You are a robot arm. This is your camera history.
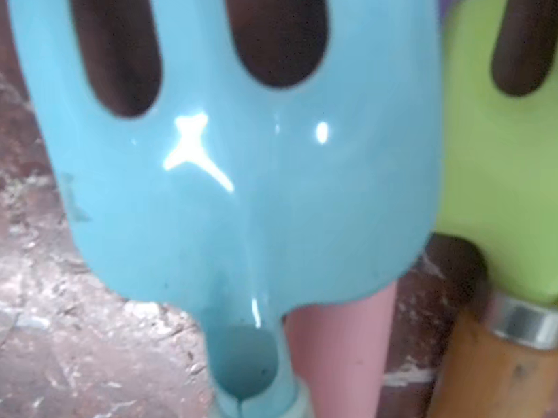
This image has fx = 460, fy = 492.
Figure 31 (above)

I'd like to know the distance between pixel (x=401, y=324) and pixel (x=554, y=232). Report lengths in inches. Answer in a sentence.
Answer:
It comes to 1.5 inches.
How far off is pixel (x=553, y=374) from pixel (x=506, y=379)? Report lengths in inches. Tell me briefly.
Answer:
0.4 inches or so.
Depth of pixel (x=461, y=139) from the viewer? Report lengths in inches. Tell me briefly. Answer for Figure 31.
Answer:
Looks like 3.5 inches.
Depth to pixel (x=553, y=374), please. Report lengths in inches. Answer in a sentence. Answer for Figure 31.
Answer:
That's 3.7 inches.
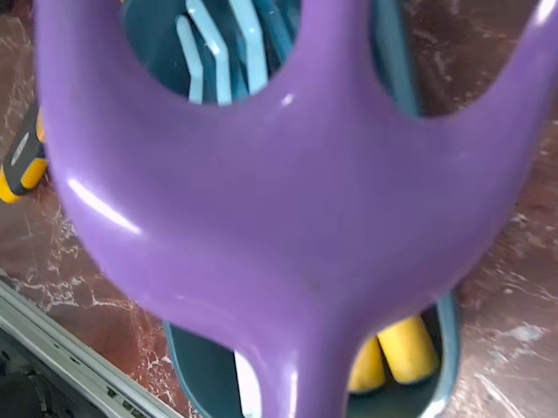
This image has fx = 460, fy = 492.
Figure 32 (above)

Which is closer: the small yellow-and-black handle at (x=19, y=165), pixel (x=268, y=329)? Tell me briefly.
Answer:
Should be pixel (x=268, y=329).
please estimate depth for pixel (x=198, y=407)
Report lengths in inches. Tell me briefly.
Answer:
Around 10.1 inches.
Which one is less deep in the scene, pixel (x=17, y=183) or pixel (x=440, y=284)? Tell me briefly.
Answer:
Pixel (x=440, y=284), it seems.
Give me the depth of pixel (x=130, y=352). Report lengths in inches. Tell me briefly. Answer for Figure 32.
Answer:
About 15.3 inches.
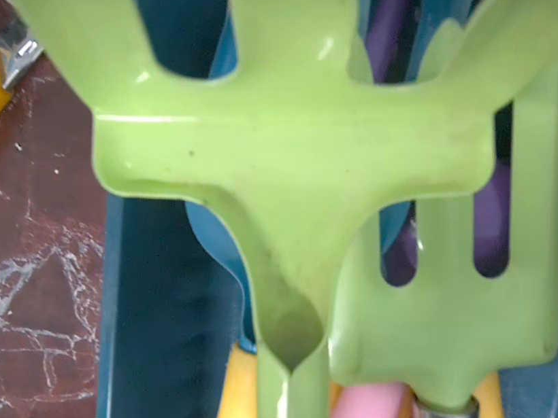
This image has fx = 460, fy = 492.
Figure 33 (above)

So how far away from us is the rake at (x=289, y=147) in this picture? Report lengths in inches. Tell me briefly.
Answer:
3.2 inches from the camera.
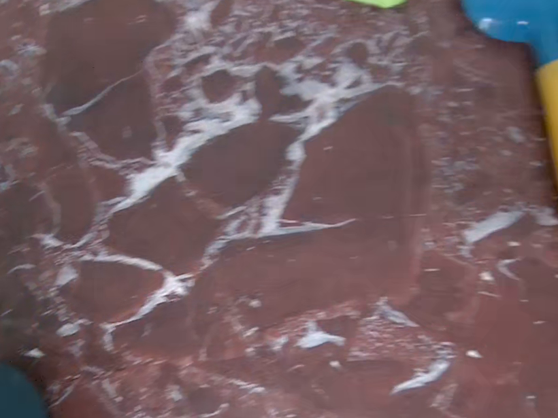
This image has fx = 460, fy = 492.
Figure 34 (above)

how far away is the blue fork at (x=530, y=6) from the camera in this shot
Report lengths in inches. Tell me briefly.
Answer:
10.2 inches or so.
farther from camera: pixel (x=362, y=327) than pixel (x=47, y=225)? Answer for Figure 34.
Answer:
No
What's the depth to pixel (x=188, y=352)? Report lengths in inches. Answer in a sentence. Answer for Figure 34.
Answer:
Pixel (x=188, y=352) sits about 10.6 inches away.
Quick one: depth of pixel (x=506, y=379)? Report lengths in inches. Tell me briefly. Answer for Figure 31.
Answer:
Depth: 3.7 inches.
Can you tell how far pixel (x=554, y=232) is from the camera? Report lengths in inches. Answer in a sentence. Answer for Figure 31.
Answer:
I'd estimate 3.6 inches.
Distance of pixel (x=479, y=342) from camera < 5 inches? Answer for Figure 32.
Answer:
No
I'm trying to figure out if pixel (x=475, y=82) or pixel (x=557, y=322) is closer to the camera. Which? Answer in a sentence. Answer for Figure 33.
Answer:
That's pixel (x=475, y=82).
